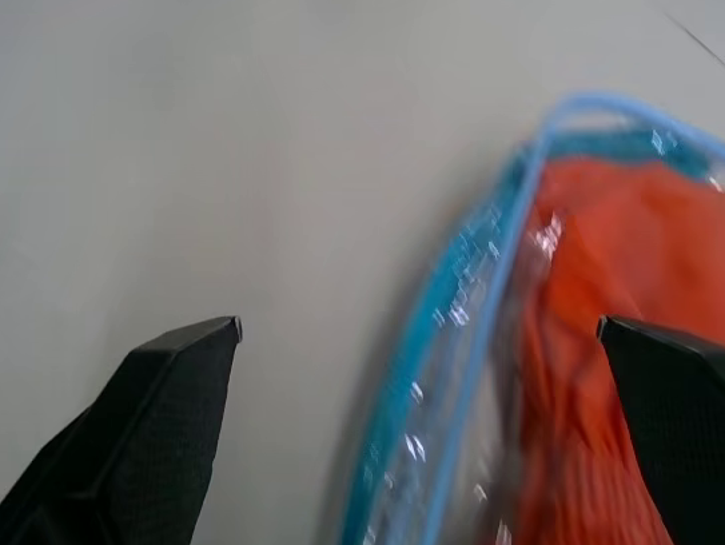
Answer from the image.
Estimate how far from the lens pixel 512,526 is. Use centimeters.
13.9 cm
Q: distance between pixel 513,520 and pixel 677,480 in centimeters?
7.5 cm
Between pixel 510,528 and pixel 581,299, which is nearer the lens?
pixel 510,528
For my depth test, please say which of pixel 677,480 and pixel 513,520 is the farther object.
pixel 513,520
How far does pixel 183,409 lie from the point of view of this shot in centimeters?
7.5 cm
